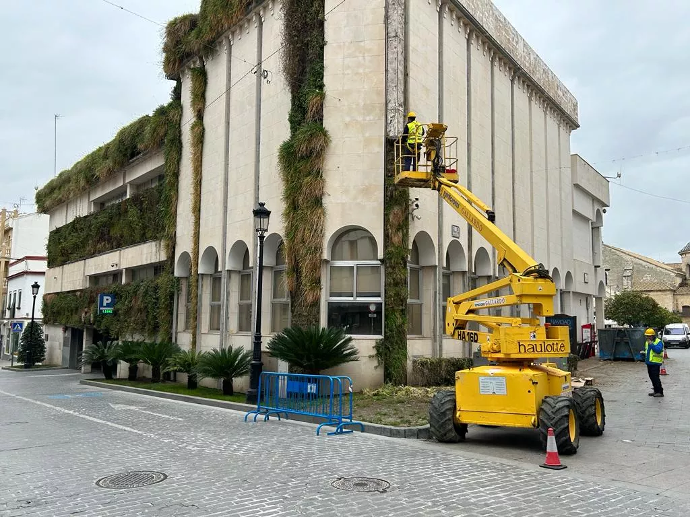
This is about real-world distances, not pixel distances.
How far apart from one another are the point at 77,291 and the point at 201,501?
33505mm

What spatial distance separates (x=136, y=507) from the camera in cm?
622

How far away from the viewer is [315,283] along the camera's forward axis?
17359 millimetres

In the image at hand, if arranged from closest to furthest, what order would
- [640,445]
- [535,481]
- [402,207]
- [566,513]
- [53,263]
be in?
1. [566,513]
2. [535,481]
3. [640,445]
4. [402,207]
5. [53,263]

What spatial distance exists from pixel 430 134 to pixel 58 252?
1347 inches

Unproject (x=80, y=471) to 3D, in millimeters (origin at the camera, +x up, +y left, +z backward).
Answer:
(-2900, 3597, -7977)

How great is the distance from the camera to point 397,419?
39.2ft

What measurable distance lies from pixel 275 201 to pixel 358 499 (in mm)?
13813

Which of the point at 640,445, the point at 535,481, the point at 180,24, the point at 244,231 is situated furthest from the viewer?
the point at 180,24

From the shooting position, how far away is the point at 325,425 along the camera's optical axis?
11.5 meters

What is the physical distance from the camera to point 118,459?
874 centimetres

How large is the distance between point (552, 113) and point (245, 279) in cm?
1878

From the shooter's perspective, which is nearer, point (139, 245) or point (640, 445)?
point (640, 445)

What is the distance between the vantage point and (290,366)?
1669 cm

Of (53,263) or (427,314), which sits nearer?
(427,314)

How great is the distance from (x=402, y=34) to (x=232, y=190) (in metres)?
8.26

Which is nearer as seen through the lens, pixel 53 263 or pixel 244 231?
pixel 244 231

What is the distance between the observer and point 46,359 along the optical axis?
1649 inches

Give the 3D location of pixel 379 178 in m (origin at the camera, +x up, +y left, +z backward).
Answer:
(2.38, -1.04, -17.50)

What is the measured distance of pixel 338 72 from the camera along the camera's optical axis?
18172mm

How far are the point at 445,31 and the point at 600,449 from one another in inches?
620

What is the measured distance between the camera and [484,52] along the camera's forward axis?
23.5 metres

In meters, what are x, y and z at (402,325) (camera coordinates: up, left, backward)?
(-1.94, -1.67, -16.97)
